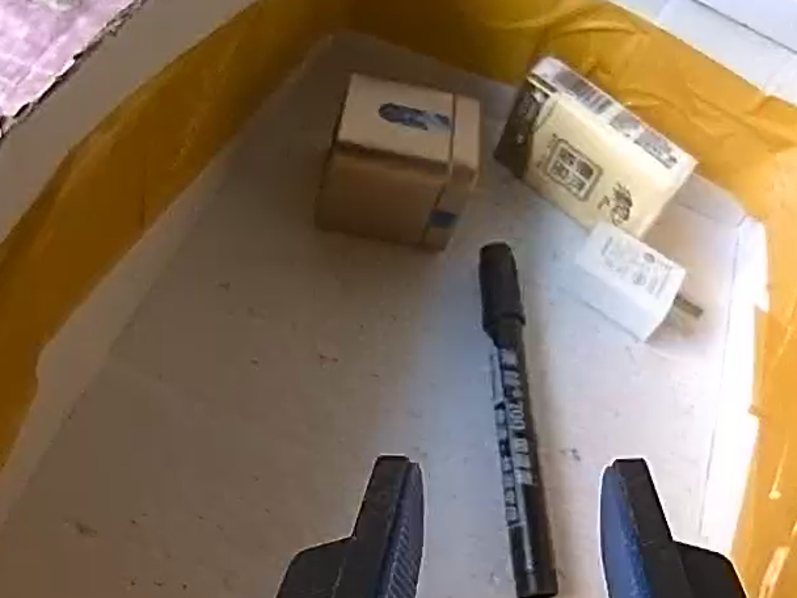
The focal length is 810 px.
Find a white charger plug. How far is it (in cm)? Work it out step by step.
Location: (633, 290)
Edges: (612, 321), (659, 251)
Span in pixels = √((659 − 612)² + (321 − 251)²) = 84 px
Real span ≈ 3.4 cm
Distance = focal length × real span ÷ span in pixels = 810 × 3.4 ÷ 84 = 32.8 cm
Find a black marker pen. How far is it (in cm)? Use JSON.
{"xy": [515, 428], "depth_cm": 26.7}
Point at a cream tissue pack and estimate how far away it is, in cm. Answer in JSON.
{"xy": [597, 159], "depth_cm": 31.5}
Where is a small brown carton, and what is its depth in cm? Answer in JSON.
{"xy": [397, 172], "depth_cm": 27.6}
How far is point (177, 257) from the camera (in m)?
0.274
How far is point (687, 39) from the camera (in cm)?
31.3
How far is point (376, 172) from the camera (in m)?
0.276
